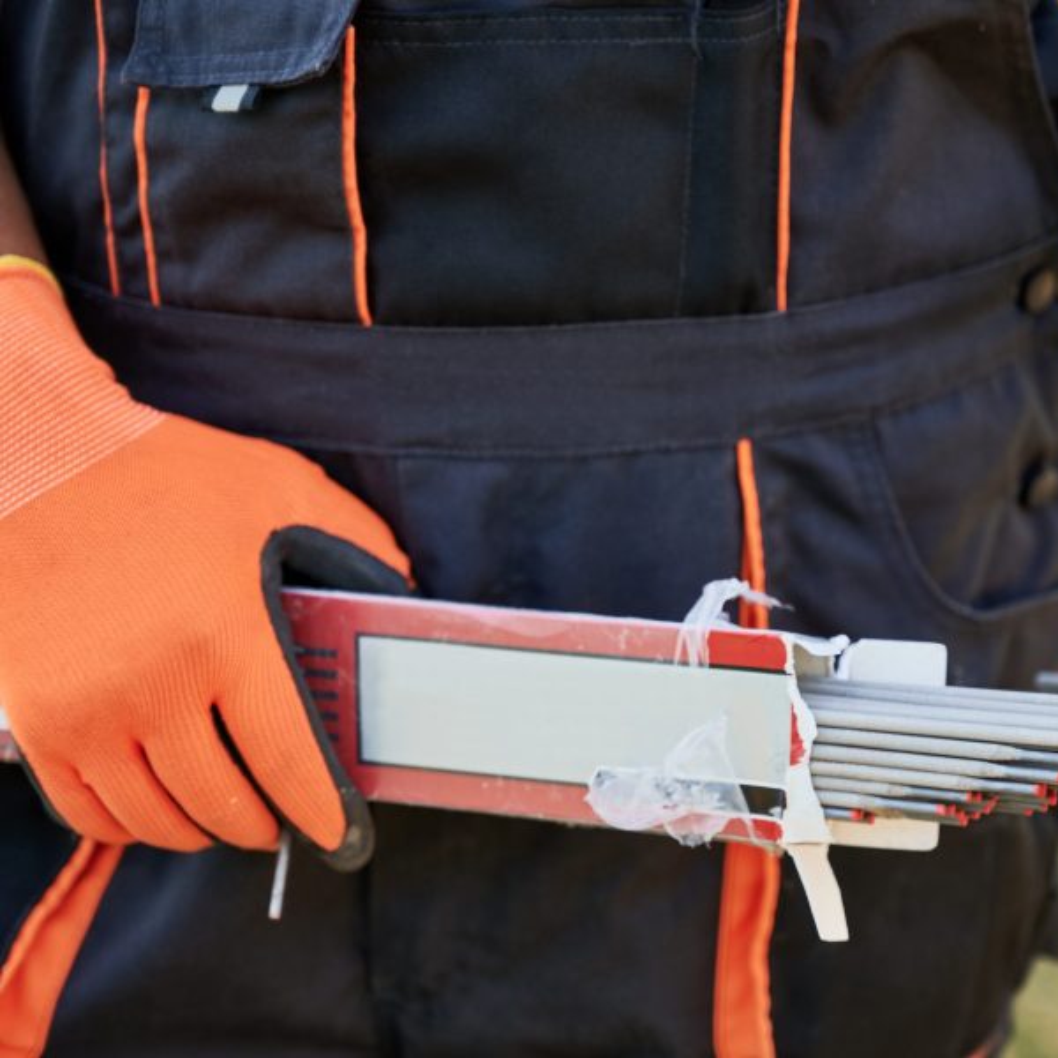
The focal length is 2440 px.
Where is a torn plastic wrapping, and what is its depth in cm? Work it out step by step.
Pixel: (693, 759)
Opposite edges: (665, 829), (732, 579)
Apparent span = sqrt((732 - 665)^2 + (829 - 579)^2) = 259 px
Real span: about 7.7 cm
Depth = focal length * real span / apparent span = 2440 * 7.7 / 259 = 72.5 cm
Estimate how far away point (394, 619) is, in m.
0.734
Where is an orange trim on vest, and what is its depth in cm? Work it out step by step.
Pixel: (353, 175)
Opposite edges: (350, 27), (364, 323)
Apparent span = sqrt((364 - 350)^2 + (323 - 27)^2) = 296 px
Real span: about 9.0 cm
Depth = focal length * real span / apparent span = 2440 * 9.0 / 296 = 74.2 cm
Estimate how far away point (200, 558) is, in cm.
72.0
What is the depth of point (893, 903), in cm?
83.1
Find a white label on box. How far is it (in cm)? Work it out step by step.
Pixel: (559, 711)
Opposite edges: (358, 704), (789, 722)
Apparent span = sqrt((789 - 358)^2 + (722 - 704)^2) = 431 px
Real span: about 12.9 cm
Depth = focal length * real span / apparent span = 2440 * 12.9 / 431 = 73.0 cm
